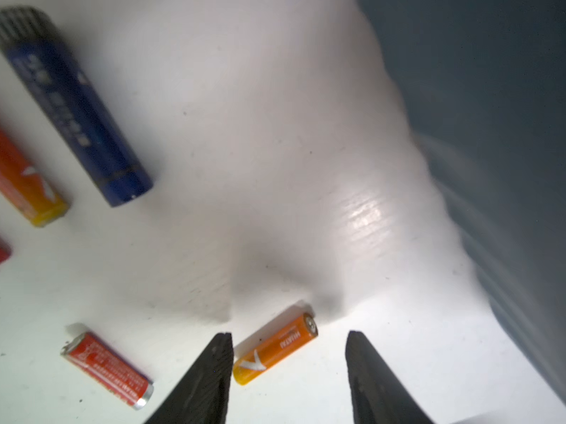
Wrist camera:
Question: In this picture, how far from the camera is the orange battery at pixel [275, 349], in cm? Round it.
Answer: 10

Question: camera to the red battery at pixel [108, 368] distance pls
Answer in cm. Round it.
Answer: 10

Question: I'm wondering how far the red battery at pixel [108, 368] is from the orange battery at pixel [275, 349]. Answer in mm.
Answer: 75

